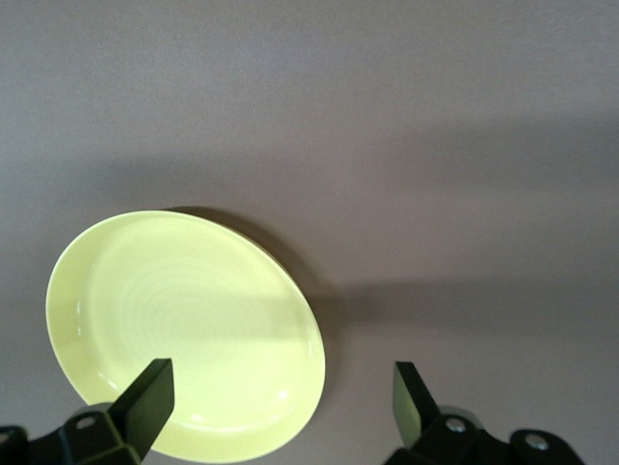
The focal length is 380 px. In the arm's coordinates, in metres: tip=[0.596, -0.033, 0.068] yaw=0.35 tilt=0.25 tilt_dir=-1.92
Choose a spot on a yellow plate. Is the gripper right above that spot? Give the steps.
Yellow plate: at (185, 330)
Going straight down, the gripper lands at: (308, 306)
Offset right in the picture ≈ -0.086 m
Offset up in the picture ≈ -0.029 m
Picture right, in the arm's axes = (cos(yaw), sin(yaw)) = (cos(0.35), sin(0.35)) = (0.939, 0.343)
Picture up, in the arm's axes = (-sin(yaw), cos(yaw)) = (-0.343, 0.939)
Move = offset right × picture right + offset up × picture up = -0.086 × (0.939, 0.343) + (-0.029) × (-0.343, 0.939) = (-0.071, -0.057) m
New position = tip + move = (0.596, -0.033) + (-0.071, -0.057) = (0.525, -0.090) m
Distance to move = √((-0.071)² + (-0.057)²) = 0.091 m
Lined up (within 0.02 m)? 0.091 ≥ 0.02, so no
